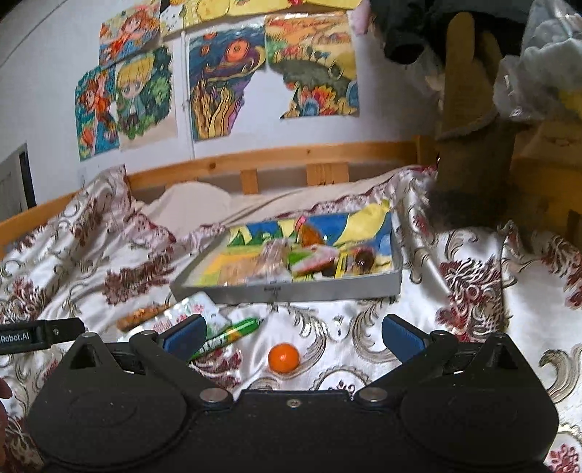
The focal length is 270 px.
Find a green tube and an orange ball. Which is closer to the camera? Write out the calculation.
Green tube: pixel (229, 337), depth ≈ 31.1 cm
Orange ball: pixel (284, 357), depth ≈ 26.7 cm
Compare the depths: 26.7 < 31.1
Closer to the camera: orange ball
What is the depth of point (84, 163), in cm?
83.1
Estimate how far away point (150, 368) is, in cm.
6.5
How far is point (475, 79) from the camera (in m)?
0.273
